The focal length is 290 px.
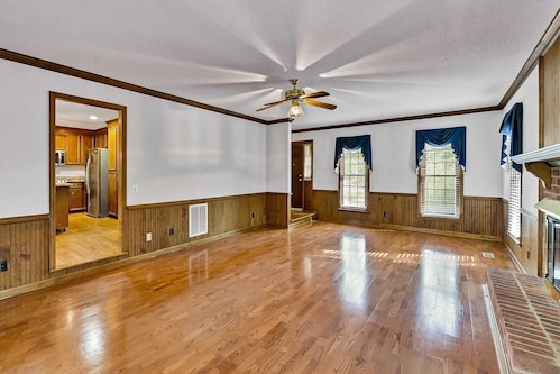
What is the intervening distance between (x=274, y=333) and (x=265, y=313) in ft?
1.05

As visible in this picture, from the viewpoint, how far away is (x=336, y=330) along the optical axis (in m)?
2.52

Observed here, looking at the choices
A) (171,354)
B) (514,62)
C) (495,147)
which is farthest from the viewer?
(495,147)

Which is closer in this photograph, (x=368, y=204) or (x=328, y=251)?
(x=328, y=251)

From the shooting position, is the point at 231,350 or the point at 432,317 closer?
the point at 231,350

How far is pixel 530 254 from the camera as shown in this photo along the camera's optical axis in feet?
12.0

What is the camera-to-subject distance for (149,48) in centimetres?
286

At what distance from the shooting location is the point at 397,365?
83.0 inches

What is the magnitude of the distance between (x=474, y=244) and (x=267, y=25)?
533 centimetres

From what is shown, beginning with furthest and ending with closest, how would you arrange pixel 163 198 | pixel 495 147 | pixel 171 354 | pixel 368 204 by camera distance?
pixel 368 204 > pixel 495 147 > pixel 163 198 > pixel 171 354

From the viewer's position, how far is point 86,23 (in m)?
2.33

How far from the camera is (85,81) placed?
3.56 meters

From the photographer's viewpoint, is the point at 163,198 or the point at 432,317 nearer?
the point at 432,317

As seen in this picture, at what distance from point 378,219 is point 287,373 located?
5.61 metres

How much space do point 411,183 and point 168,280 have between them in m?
5.47

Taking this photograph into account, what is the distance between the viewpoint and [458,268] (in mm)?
4126

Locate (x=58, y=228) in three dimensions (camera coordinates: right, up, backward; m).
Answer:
(-4.46, -0.82, -5.60)

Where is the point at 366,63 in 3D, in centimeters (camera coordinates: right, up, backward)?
(99, 144, -331)

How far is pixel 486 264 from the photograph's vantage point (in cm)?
434

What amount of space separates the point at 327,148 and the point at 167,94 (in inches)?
175

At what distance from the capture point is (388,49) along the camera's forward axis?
2.96 metres

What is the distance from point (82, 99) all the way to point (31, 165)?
3.34 ft

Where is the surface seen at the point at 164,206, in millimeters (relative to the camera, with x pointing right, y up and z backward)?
(-1927, -306, -4683)
